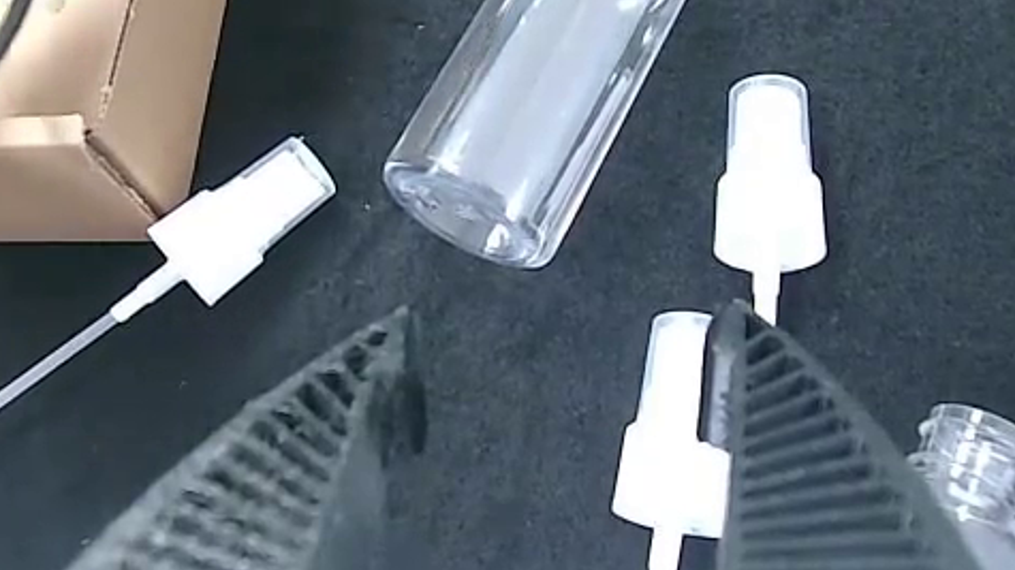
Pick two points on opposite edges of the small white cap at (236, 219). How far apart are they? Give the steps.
Physical span: about 4.1 cm
Opposite edges: (176, 270), (314, 155)
Span in the image = sqrt((314 - 176)^2 + (270 - 155)^2) = 180 px
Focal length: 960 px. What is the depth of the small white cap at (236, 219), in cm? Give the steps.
Distance from the camera = focal length * physical span / span in the image = 960 * 4.1 / 180 = 21.9 cm
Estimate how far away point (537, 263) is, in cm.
21.0
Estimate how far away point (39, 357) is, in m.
0.224
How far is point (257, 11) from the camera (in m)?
0.256
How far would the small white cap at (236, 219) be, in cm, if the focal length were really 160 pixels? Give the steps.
Distance from the camera = focal length * physical span / span in the image = 160 * 4.1 / 180 = 3.6 cm
